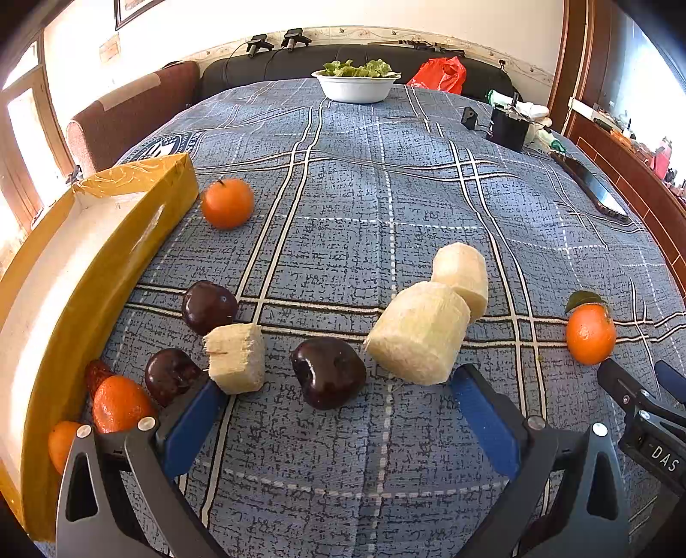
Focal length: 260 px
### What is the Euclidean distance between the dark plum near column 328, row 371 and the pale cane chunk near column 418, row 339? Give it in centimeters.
3.5 cm

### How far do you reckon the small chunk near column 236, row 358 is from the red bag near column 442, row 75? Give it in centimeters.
107.6 cm

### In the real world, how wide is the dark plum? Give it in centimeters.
2.6 cm

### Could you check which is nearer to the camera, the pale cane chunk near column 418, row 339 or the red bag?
The pale cane chunk

